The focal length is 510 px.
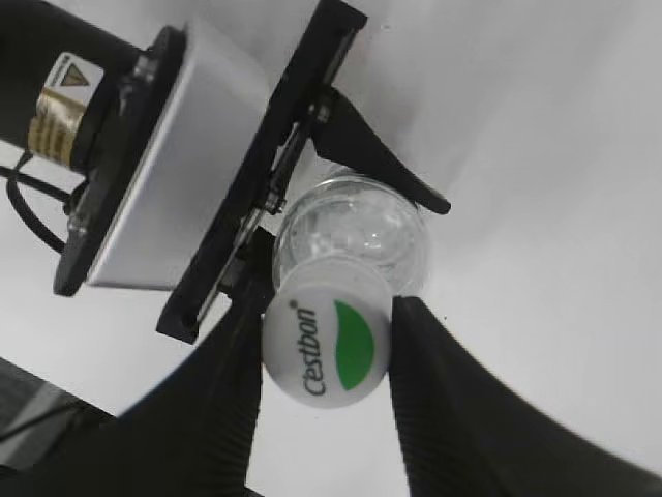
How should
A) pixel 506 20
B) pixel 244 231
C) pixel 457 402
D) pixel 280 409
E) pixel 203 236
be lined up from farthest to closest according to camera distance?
pixel 280 409, pixel 506 20, pixel 244 231, pixel 203 236, pixel 457 402

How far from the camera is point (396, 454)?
322 mm

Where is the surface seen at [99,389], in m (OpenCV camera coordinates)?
(-0.155, 0.106, 0.340)

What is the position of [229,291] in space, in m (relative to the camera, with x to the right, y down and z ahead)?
(-0.046, 0.028, 0.225)

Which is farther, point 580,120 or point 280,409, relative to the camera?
point 280,409

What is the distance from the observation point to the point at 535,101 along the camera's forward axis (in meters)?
0.258

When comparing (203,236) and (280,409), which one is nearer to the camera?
(203,236)

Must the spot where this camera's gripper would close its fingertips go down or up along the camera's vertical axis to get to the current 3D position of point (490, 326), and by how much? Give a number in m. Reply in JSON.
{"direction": "down", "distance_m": 0.030}

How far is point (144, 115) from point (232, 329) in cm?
5.9

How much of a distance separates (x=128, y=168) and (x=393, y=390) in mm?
84

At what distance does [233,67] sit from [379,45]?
0.507 ft

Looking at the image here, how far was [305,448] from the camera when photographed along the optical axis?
33.1 cm

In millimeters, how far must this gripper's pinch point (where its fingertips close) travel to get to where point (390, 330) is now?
15

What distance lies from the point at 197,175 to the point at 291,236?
60mm

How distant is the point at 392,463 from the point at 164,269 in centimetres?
24.5

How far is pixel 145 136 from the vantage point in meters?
0.125

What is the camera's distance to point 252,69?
131 mm

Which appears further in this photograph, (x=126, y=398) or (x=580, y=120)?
(x=126, y=398)

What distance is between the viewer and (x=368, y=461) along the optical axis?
326 mm

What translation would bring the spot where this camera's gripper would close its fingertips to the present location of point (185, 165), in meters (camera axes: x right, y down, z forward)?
(-0.036, -0.042, 0.007)

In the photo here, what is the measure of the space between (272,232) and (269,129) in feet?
0.355

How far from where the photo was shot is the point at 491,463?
0.061m

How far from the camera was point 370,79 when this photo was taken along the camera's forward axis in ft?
0.874

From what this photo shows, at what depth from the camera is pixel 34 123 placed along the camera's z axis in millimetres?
177

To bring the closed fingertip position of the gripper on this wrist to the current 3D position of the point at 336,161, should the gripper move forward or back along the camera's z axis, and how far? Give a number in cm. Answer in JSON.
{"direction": "forward", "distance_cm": 8.2}

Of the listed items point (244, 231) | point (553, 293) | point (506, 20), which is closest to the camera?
point (244, 231)

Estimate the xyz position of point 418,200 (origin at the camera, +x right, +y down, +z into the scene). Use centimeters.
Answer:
(3.7, -1.3, 22.2)
